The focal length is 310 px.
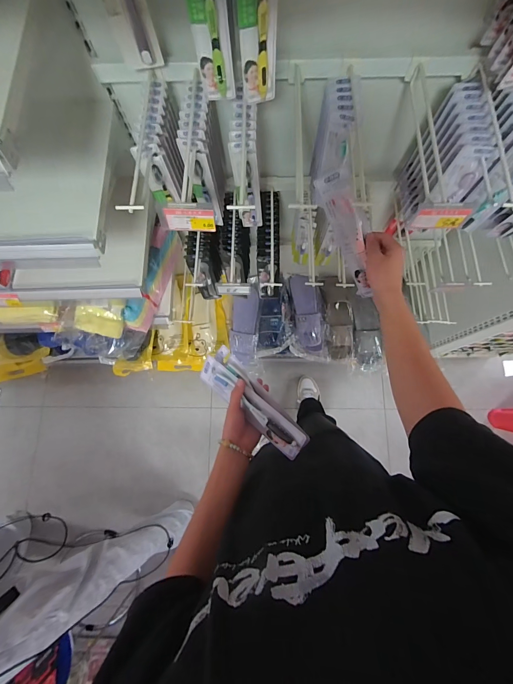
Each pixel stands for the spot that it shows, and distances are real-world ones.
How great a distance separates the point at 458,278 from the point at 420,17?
0.503 metres

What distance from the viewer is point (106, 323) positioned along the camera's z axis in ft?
2.691

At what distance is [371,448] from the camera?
1344mm

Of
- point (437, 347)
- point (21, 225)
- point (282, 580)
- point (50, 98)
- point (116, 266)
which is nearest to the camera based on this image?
point (282, 580)

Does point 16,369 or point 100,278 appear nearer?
point 100,278

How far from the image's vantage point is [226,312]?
1.358 metres

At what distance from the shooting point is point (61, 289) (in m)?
0.789

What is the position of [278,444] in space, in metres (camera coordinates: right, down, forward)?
(0.038, 0.177, 0.533)

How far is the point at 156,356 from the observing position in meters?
1.294

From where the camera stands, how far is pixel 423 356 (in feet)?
1.415

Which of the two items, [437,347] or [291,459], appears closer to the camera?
[291,459]

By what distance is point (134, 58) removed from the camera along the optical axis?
47.1cm

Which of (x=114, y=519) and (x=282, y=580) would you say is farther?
(x=114, y=519)

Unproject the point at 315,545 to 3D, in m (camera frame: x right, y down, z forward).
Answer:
(0.055, 0.190, 0.290)

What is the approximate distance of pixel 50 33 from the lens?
1.610ft

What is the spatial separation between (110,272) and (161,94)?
1.301ft

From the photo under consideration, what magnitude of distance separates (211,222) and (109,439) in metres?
1.379

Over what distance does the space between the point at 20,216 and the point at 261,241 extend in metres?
0.516

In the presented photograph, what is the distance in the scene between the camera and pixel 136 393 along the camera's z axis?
4.873ft

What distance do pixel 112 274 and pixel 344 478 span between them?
0.689 meters

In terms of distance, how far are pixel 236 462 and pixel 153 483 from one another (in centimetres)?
118.6

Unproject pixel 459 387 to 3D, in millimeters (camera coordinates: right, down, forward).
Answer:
(1026, 232, 1571)

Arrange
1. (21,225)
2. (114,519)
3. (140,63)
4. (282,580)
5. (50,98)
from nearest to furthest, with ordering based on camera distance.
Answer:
(282,580)
(140,63)
(50,98)
(21,225)
(114,519)
